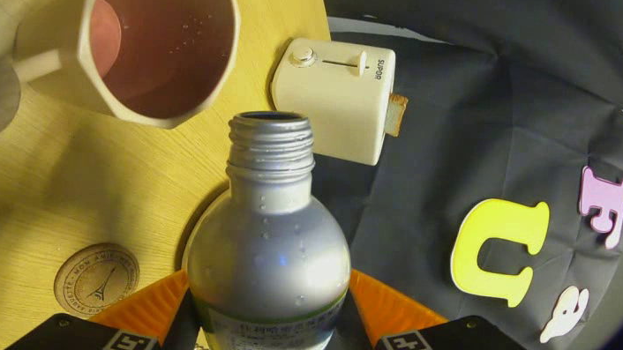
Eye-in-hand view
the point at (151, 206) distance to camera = 23.1 centimetres.
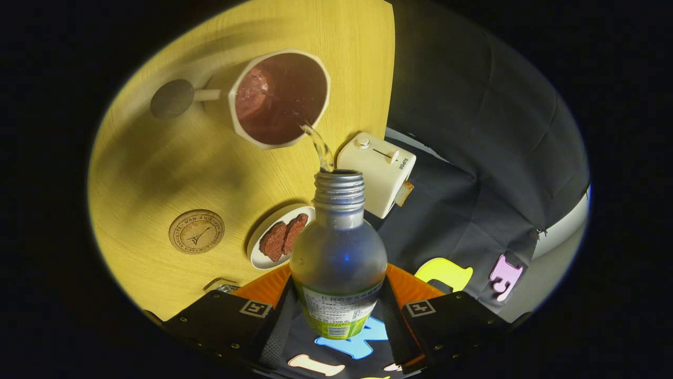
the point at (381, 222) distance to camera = 68.5 centimetres.
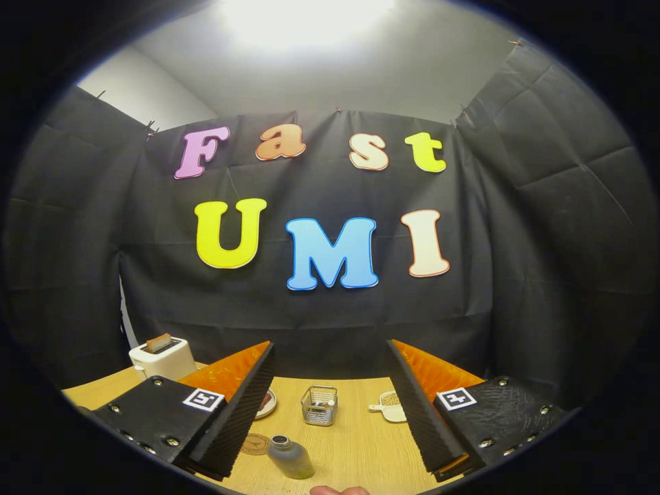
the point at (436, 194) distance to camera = 87.0 centimetres.
